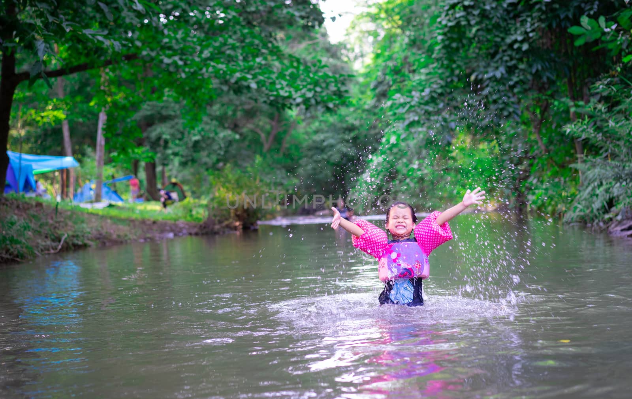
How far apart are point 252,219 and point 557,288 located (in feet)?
67.2

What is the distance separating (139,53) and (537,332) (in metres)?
13.1

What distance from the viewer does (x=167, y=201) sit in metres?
29.3

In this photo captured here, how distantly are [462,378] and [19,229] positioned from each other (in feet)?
42.6

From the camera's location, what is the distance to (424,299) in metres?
7.29

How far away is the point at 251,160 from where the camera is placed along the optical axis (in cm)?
3797

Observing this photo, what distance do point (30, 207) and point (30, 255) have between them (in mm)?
2735

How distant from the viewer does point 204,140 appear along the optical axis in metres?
34.1

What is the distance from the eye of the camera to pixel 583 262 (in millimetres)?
9914

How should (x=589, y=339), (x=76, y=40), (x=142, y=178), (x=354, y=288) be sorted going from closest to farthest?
(x=589, y=339) < (x=354, y=288) < (x=76, y=40) < (x=142, y=178)

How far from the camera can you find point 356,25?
36062 millimetres

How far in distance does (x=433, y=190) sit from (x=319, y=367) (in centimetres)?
2702

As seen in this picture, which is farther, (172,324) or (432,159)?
(432,159)

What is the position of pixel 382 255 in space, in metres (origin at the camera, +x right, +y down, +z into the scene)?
(0.70, 0.59, 6.91)

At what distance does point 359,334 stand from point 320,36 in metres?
39.0

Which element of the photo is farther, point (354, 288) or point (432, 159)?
point (432, 159)

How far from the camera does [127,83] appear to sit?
3403 cm

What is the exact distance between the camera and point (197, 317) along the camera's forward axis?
6652 mm

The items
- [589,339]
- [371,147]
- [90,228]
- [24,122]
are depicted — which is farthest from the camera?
[24,122]

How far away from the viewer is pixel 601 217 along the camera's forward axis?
15.9 m

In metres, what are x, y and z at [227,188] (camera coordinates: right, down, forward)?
(-3.53, -0.45, 26.27)

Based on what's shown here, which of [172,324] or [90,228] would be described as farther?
[90,228]

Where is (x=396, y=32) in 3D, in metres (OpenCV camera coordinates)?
(3.98, -8.25, 32.53)
